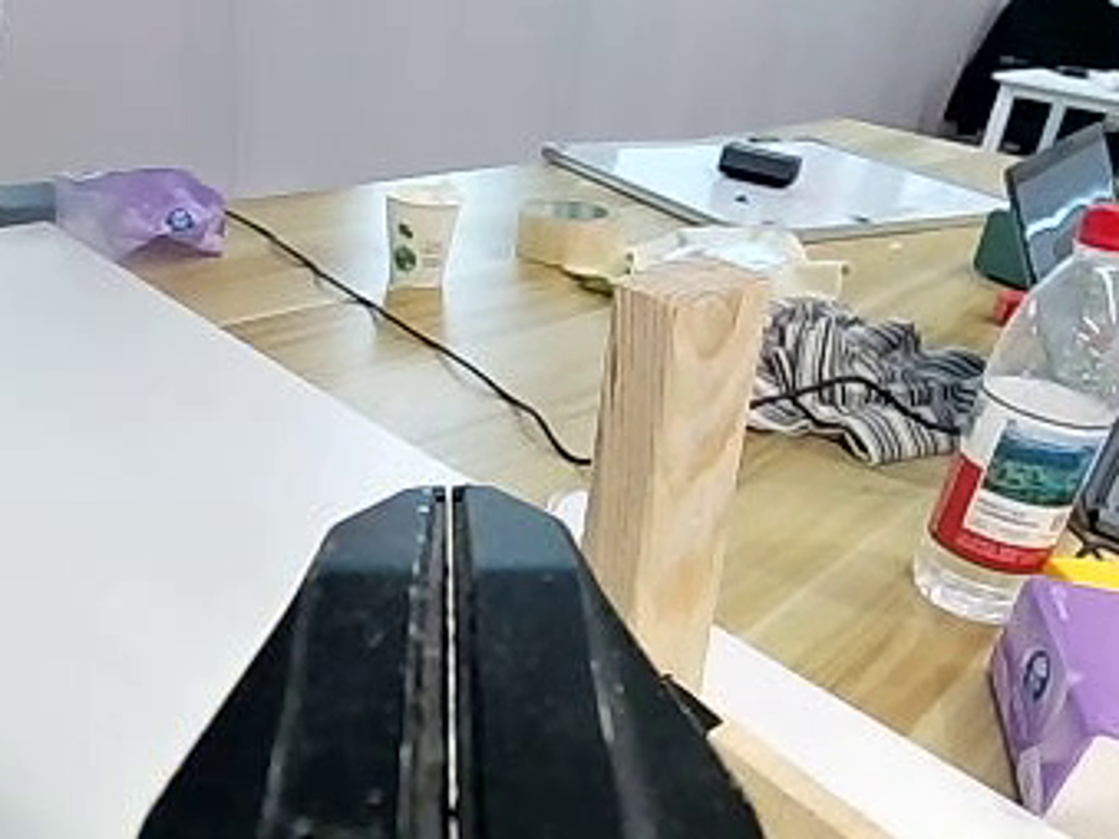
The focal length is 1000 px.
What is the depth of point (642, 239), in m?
0.927
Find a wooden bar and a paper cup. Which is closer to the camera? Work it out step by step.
Wooden bar: pixel (681, 483), depth ≈ 17.1 cm
Paper cup: pixel (417, 209), depth ≈ 80.4 cm
Comparison: 17.1 < 80.4
Closer: wooden bar
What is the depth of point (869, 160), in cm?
122.3
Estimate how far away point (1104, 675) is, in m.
0.369
